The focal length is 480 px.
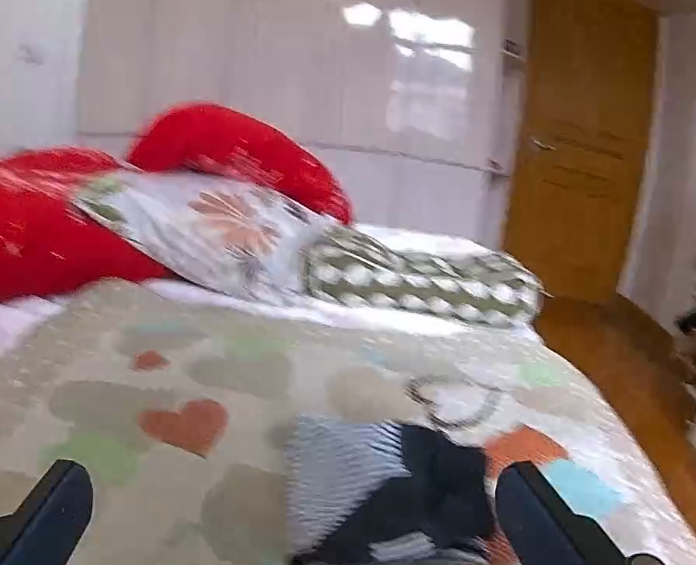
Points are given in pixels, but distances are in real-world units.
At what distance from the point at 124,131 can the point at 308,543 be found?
2342 millimetres

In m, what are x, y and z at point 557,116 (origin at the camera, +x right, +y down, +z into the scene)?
(1.294, -1.024, 2.610)

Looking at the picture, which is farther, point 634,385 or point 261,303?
point 634,385

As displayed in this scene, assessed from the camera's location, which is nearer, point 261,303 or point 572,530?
point 572,530

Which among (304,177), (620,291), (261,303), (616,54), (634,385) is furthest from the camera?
(620,291)

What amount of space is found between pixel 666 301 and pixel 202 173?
2.694 meters

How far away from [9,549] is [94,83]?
2.571 m

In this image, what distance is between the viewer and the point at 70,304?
631 millimetres

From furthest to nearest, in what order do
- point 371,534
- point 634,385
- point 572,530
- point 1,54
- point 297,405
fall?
point 634,385
point 1,54
point 297,405
point 371,534
point 572,530

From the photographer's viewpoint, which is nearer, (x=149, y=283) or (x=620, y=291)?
(x=149, y=283)

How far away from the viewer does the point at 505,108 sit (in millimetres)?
2596

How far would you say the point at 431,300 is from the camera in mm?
802

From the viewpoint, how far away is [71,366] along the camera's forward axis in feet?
1.642

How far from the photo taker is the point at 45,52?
1.721 metres

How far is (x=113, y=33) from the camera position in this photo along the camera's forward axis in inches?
77.60

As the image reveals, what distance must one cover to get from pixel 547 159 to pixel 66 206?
2.692 meters

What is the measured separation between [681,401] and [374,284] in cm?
183.0

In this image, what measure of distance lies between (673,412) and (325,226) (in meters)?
1.702

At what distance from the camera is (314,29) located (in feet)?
6.518

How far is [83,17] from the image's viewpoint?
1926 millimetres

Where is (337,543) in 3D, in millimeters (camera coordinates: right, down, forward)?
(-4, 173, 285)

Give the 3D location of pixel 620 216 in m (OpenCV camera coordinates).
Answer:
(1.801, -0.461, 2.770)

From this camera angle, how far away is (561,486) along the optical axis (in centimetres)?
41.2
